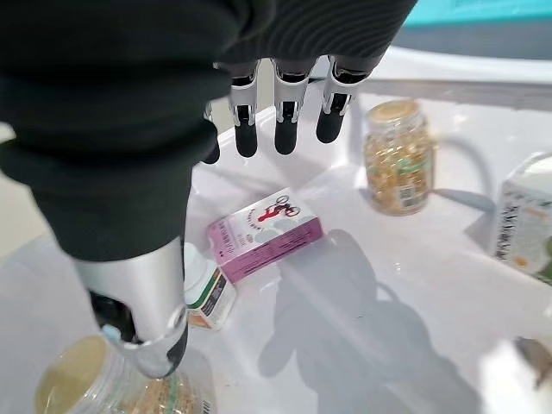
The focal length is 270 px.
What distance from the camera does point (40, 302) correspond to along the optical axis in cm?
21.4

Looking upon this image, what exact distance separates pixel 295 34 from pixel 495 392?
0.167 meters

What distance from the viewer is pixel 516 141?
0.496 ft

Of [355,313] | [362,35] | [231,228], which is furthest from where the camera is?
[231,228]

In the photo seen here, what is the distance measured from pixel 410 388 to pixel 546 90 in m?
0.160

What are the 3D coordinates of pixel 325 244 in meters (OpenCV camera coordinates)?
(0.045, 0.029, 0.225)

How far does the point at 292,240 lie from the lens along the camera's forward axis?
0.236m

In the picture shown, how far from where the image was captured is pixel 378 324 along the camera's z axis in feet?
0.539

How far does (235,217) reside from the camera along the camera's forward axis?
264 mm

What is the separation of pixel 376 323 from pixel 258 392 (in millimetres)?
87

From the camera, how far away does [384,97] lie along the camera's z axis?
213mm

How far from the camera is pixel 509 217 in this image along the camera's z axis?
0.502 ft

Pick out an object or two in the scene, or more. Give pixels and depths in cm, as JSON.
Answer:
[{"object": "capsule jar", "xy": [397, 168], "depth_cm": 20.9}, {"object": "pink box", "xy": [263, 245], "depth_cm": 22.9}, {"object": "white bottle", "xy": [207, 293], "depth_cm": 20.7}]

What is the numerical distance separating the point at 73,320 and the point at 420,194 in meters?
0.302

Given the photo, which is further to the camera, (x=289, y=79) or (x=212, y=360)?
(x=212, y=360)

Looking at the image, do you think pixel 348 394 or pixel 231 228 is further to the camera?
pixel 231 228

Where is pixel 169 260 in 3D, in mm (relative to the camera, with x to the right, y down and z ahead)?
(-25, 12, 64)

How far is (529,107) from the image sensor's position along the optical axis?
13.6cm
